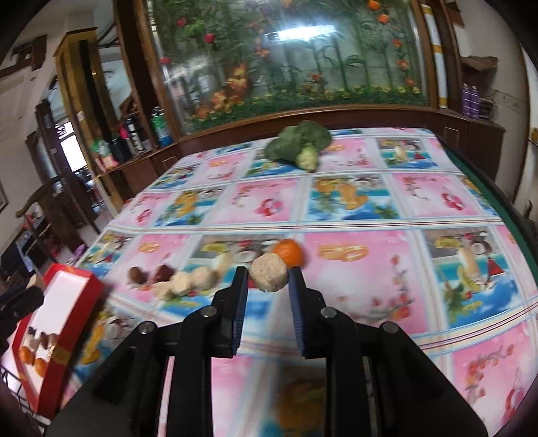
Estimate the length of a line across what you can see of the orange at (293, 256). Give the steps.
Real span ≈ 3.3 cm
Opposite edges: (278, 242), (304, 265)
Span in the image = sqrt((304 - 278)^2 + (265 - 242)^2) = 35 px
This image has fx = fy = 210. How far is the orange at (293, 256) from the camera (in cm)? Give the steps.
Depth = focal length * real span / span in the image = 210 * 3.3 / 35 = 19.8 cm
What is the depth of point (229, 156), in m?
0.522
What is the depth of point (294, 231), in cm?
24.9
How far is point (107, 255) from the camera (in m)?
0.307
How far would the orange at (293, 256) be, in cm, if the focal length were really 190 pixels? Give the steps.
Depth = focal length * real span / span in the image = 190 * 3.3 / 35 = 17.9 cm
